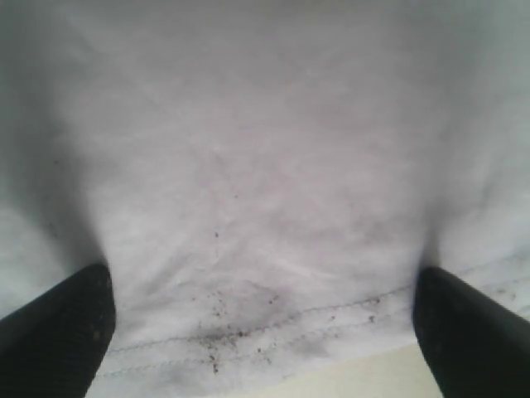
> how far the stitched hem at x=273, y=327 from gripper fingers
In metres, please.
0.011 m
